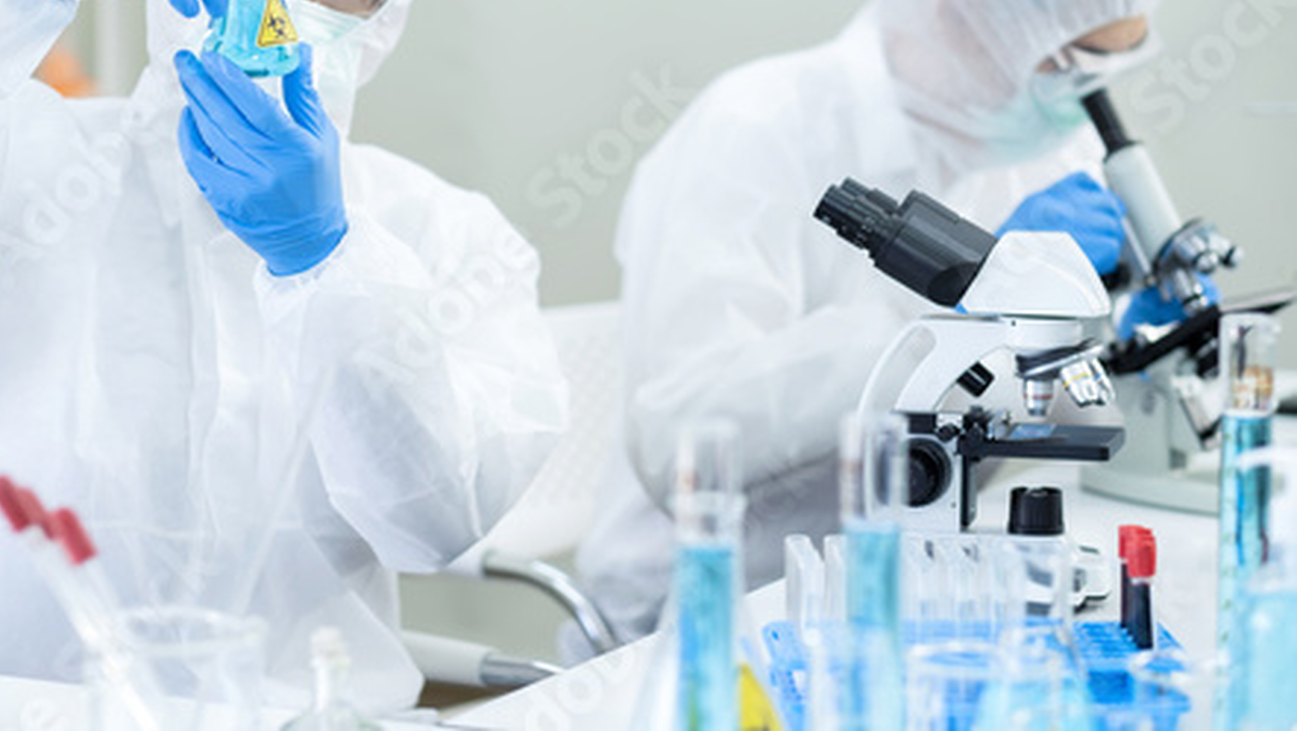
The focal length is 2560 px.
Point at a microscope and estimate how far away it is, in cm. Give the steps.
Pixel: (963, 342)
Edges: (919, 192), (1019, 456)
Size in the image = sqrt((1019 - 919)^2 + (456 - 192)^2) = 282 px
Real size ≈ 16.1 cm
Depth = focal length * real size / size in the image = 2560 * 16.1 / 282 = 146.2 cm
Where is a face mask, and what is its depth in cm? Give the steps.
Pixel: (333, 57)
Edges: (312, 1), (347, 133)
Size in the image = sqrt((347 - 312)^2 + (133 - 1)^2) = 137 px
Real size ≈ 9.3 cm
Depth = focal length * real size / size in the image = 2560 * 9.3 / 137 = 173.8 cm
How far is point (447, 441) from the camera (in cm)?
168.7
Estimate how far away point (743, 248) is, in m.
2.008
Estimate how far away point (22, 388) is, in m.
1.673
